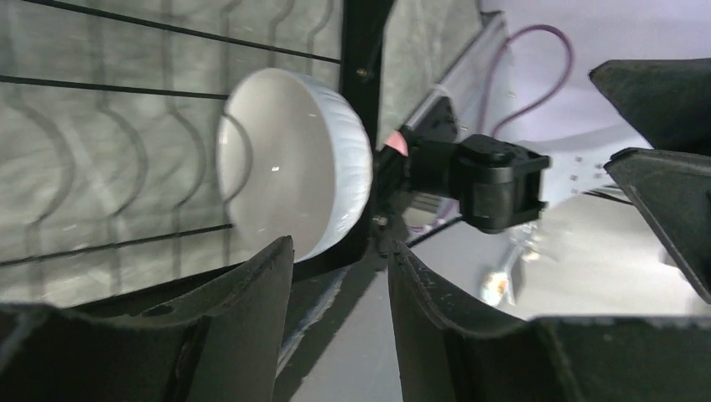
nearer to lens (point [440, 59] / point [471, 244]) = point [440, 59]
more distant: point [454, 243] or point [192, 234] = point [454, 243]
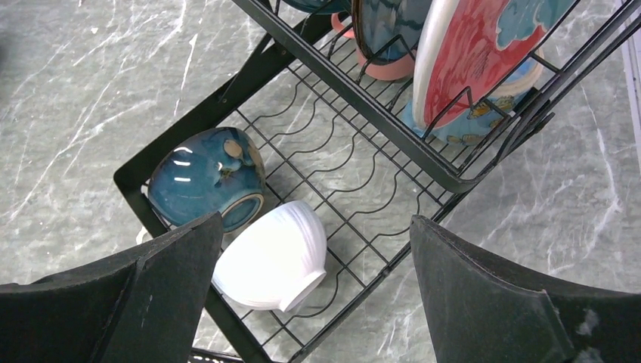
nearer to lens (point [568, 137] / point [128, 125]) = point [568, 137]
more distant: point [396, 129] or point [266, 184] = point [266, 184]
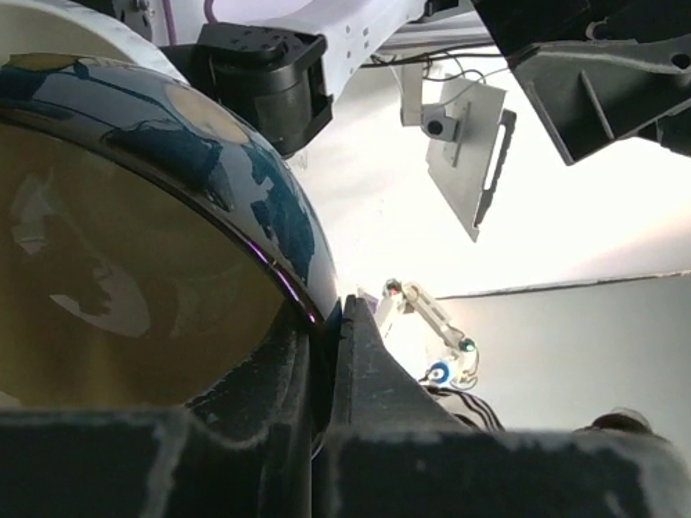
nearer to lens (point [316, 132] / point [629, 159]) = point [316, 132]
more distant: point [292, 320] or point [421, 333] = point [421, 333]
